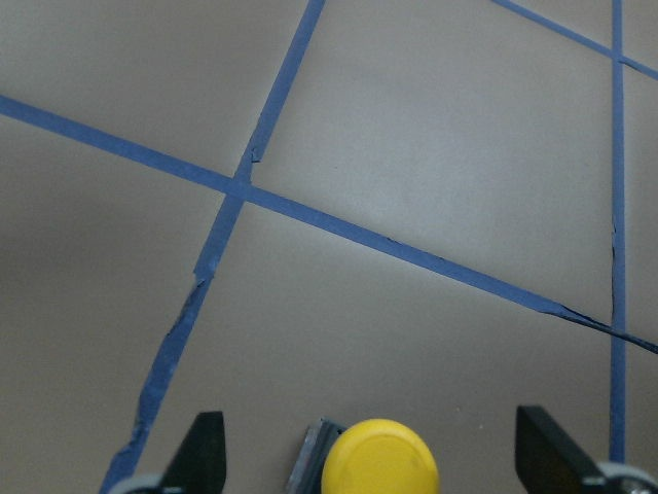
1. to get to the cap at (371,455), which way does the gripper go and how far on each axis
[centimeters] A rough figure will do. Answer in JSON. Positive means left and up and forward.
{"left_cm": 0, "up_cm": -1, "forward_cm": -1}
